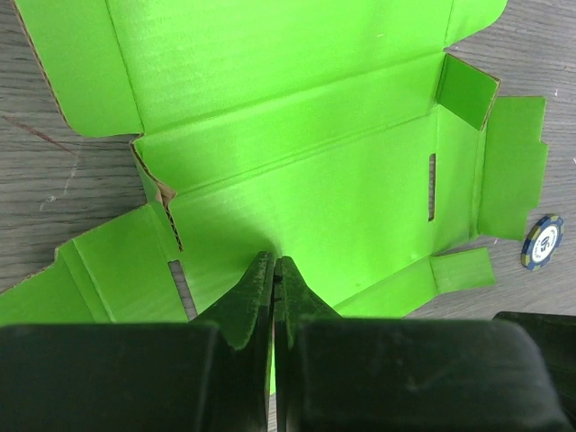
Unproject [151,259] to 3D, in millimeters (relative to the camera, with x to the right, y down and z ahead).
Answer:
(-44, 14, 125)

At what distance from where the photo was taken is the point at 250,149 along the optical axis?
0.431 feet

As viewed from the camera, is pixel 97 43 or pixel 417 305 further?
pixel 417 305

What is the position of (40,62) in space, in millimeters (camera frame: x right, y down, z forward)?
(-60, -37, 92)

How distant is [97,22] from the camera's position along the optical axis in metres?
0.095

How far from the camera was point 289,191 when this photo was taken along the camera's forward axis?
0.479ft

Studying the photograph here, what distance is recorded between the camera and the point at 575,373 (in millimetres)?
164

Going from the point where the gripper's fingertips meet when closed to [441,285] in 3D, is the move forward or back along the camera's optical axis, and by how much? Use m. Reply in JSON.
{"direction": "forward", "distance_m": 0.053}

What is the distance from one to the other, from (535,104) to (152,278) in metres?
0.173

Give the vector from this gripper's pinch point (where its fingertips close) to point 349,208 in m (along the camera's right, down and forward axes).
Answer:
(0.032, -0.022, 0.016)

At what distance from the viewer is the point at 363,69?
0.144 meters

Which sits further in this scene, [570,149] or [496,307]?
[496,307]

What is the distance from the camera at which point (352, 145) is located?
0.507 feet

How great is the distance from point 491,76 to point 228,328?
137 mm

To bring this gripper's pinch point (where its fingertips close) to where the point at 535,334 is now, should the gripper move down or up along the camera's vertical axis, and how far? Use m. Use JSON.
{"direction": "down", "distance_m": 0.039}

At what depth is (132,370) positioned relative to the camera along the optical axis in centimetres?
3.1

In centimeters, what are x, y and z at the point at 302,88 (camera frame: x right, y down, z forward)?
(0.5, -4.4, 13.4)

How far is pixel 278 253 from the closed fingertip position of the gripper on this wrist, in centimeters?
0.6

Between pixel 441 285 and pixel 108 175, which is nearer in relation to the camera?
pixel 108 175

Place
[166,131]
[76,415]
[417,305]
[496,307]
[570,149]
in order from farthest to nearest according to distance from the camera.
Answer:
[496,307]
[570,149]
[417,305]
[166,131]
[76,415]

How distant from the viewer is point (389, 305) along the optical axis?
0.629 feet

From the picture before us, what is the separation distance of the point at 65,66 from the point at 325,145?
0.288 feet

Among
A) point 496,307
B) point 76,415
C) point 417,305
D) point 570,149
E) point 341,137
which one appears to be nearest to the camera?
point 76,415

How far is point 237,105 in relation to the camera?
0.405 ft

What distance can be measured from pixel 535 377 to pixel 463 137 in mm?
173

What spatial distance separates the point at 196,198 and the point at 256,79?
0.140 ft

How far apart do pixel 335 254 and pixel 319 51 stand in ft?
0.270
